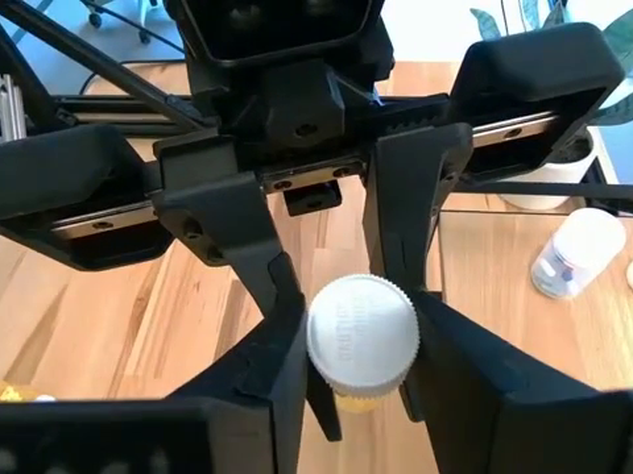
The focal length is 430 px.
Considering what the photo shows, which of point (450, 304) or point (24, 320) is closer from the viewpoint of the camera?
point (450, 304)

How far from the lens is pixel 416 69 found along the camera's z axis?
0.673 metres

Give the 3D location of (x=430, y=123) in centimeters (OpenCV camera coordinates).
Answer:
(3.8, -3.8, 14.2)

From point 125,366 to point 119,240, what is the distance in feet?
1.088

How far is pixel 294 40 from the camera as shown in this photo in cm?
11.8

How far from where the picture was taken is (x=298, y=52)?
0.122 m

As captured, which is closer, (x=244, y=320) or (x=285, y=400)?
(x=285, y=400)

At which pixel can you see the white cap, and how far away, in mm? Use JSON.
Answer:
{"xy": [361, 332], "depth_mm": 94}

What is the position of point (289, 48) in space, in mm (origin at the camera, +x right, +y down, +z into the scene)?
(-8, -53, 119)

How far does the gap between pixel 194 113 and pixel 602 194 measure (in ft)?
1.613

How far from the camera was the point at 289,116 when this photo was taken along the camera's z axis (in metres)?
0.123

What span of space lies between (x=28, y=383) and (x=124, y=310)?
0.113 metres

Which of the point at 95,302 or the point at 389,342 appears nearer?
the point at 389,342

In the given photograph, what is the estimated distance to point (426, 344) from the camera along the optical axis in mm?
86

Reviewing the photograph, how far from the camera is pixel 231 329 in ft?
1.477

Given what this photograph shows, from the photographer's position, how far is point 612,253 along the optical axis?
243 millimetres

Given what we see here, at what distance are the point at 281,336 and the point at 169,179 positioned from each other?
6.7 cm

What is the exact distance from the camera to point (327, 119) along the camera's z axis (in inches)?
5.01
